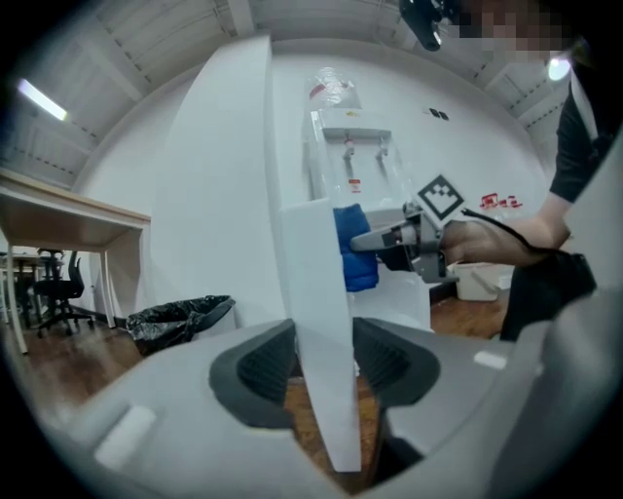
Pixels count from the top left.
Tell me the distance from the viewpoint to the spot at pixel (384, 201).

407 millimeters

what depth is the spot at pixel (388, 288) at

479 millimeters

Length of the straight line joining the spot at pixel (442, 237) and the spot at pixel (413, 283)?

330 millimeters

So is the spot at pixel (413, 283) further from the camera than 580 millimeters, would you say?

nope

Depth reading at the spot at pixel (363, 203)?

402 millimeters

Pick the nearer of the spot at pixel (351, 142) and the spot at pixel (450, 237).

the spot at pixel (450, 237)

